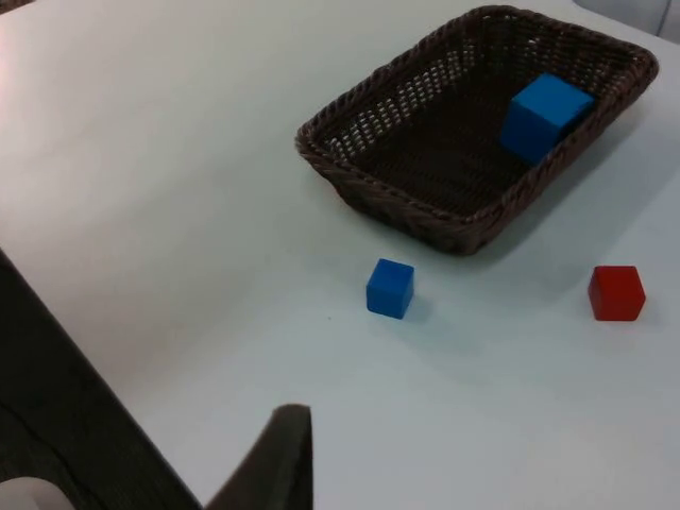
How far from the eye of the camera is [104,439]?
1240 millimetres

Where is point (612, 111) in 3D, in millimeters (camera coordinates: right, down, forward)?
(218, -129, 520)

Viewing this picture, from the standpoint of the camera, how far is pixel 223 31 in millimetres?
771

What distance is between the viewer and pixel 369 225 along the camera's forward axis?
54.5 centimetres

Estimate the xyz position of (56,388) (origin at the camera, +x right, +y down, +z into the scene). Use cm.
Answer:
(-56.9, 23.2, 131.9)

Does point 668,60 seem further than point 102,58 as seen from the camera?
No

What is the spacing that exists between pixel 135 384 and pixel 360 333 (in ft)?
0.531

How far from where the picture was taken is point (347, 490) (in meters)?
0.394

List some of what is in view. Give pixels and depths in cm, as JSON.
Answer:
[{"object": "small red cube", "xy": [615, 291], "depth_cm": 45.3}, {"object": "small blue cube", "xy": [390, 287], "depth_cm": 46.1}]

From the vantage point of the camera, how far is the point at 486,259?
0.514 metres

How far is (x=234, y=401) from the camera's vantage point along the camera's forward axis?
439 mm

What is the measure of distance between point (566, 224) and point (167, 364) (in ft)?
1.098

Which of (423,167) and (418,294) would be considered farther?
(423,167)

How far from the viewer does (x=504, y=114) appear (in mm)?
621

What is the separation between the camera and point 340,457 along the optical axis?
0.408 meters

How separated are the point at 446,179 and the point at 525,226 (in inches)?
3.14

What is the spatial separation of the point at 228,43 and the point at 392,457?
0.541m

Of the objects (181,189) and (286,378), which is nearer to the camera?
(286,378)
